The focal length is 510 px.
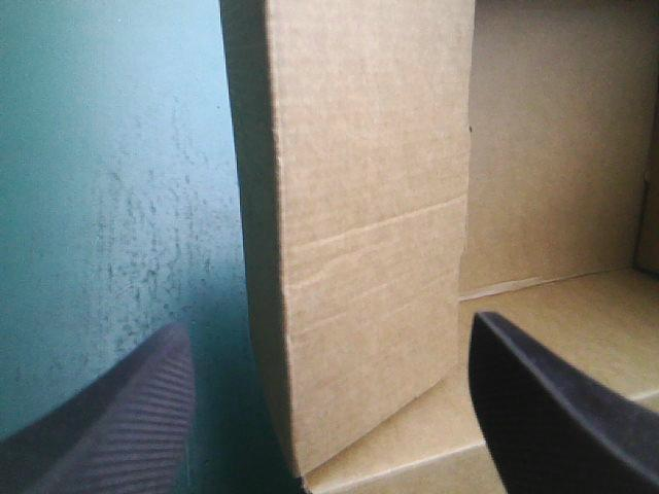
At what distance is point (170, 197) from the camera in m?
0.400

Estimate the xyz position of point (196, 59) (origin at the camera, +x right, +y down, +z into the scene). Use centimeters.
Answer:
(-11.7, -14.8, 46.4)

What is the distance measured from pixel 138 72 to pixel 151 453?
15.91 inches

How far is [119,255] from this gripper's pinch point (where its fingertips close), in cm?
29.0

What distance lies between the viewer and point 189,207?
0.402m

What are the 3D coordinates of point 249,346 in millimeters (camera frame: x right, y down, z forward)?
(-55, 91, 372)

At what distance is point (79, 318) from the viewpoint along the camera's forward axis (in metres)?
0.343

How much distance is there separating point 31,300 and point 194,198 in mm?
132

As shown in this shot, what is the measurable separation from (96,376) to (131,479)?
0.913 feet

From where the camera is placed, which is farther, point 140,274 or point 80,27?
point 80,27

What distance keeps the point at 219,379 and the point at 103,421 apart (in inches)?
11.52

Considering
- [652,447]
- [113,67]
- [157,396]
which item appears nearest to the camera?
[652,447]

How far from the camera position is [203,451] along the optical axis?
335 mm

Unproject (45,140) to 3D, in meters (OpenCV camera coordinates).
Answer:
(-0.210, -0.061, 0.385)

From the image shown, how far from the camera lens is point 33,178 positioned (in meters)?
0.371

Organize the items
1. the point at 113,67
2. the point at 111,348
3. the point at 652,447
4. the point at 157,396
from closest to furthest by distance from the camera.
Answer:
the point at 652,447, the point at 157,396, the point at 111,348, the point at 113,67

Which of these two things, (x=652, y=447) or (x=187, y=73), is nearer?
(x=652, y=447)

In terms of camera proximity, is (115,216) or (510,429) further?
(115,216)

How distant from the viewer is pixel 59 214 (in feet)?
1.201

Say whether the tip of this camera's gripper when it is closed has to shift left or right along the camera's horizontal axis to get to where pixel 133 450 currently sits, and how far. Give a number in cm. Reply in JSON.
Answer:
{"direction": "left", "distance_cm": 3.4}

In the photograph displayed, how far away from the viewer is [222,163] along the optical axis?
16.87 inches

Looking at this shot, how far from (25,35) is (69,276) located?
0.688ft

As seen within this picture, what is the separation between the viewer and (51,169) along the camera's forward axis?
378 millimetres

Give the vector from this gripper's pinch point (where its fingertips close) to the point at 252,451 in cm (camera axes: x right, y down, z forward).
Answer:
(-5.0, 12.3, 22.4)

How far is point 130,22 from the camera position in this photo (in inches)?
17.96

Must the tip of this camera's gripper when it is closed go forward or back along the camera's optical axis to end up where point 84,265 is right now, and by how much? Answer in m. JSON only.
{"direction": "forward", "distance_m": 0.238}

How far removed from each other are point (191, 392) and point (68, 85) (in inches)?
14.65
